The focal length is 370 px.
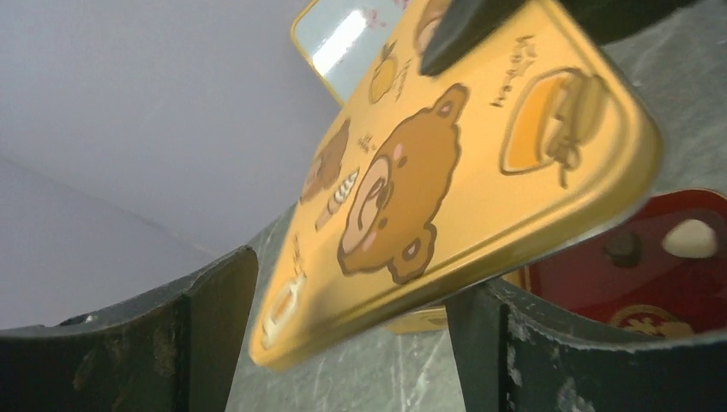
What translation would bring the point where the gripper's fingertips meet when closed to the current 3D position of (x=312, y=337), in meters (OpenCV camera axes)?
(-0.012, 0.030, -0.015)

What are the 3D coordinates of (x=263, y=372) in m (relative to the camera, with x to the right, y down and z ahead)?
(-0.159, 0.264, 0.594)

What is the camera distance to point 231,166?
70.9 cm

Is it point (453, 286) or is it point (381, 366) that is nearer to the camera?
point (453, 286)

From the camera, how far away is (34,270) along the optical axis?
551 millimetres

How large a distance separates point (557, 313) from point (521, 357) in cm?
1.6

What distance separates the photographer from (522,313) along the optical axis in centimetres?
8.1

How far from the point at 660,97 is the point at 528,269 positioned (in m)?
0.235

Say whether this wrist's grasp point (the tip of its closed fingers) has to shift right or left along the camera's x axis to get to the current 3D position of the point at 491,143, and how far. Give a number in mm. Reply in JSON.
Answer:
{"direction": "right", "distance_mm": 45}

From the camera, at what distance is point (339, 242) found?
157 millimetres

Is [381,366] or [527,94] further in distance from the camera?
[381,366]

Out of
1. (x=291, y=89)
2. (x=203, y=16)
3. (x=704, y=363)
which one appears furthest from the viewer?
(x=291, y=89)

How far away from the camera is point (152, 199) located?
0.728 meters

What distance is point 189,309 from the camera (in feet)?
0.296

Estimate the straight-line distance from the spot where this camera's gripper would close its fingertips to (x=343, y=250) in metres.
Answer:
0.002

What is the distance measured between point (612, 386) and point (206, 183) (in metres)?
0.757

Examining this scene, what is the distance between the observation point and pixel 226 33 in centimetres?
55.0

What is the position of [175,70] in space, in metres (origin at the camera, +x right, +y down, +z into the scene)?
(-0.293, -0.215, 0.574)

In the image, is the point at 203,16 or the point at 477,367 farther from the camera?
the point at 203,16

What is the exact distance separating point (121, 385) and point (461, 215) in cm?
8.8

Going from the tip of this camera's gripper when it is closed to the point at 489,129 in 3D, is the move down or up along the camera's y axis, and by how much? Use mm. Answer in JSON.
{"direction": "up", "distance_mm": 42}

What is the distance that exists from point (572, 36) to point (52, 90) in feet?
2.357

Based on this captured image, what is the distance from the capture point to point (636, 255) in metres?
0.333

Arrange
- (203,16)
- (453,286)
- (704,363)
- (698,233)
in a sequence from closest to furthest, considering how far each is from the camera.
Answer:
(704,363)
(453,286)
(698,233)
(203,16)

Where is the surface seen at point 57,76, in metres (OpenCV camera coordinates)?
(-0.460, -0.198, 0.550)

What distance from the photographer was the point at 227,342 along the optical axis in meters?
0.116

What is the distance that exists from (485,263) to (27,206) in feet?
2.507
